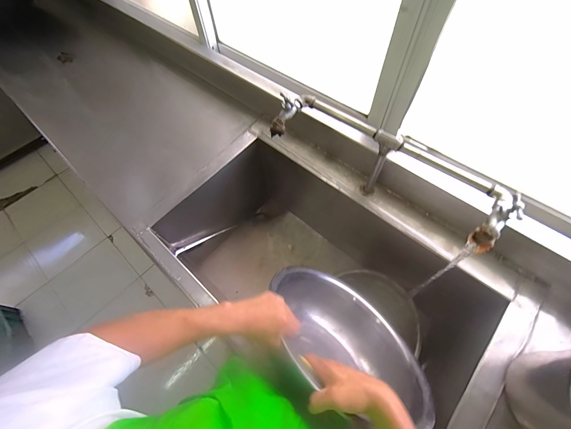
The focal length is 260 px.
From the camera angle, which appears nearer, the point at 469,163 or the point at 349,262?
the point at 469,163

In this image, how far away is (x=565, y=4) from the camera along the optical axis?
0.676 m

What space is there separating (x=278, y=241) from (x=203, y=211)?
0.355 metres

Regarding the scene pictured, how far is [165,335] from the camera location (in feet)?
1.329

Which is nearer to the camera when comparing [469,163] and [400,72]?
[400,72]

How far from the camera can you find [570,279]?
0.621 m

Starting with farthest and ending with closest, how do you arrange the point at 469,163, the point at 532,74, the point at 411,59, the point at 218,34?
1. the point at 218,34
2. the point at 469,163
3. the point at 532,74
4. the point at 411,59

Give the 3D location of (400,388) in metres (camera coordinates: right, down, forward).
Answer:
(0.269, 0.407, 0.604)

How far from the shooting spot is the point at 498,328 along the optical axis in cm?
57.6

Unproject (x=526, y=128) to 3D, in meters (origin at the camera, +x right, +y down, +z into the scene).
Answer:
(0.760, -0.272, 0.814)

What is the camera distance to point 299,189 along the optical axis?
117.0 centimetres

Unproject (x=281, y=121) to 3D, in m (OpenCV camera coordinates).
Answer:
(-0.011, -0.230, 0.641)

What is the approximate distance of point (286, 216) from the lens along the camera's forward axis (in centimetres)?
119.2

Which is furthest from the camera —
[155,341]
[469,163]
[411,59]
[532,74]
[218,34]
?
[218,34]

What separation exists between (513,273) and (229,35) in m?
1.262

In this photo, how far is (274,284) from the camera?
595mm

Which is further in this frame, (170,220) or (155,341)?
(170,220)

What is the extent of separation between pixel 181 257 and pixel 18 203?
6.127 feet

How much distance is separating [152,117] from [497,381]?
1.518 metres

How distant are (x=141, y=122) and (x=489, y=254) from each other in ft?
4.681

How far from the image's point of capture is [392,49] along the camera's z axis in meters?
0.599

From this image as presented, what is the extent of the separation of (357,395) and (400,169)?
57.0cm

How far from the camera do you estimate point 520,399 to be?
501 mm
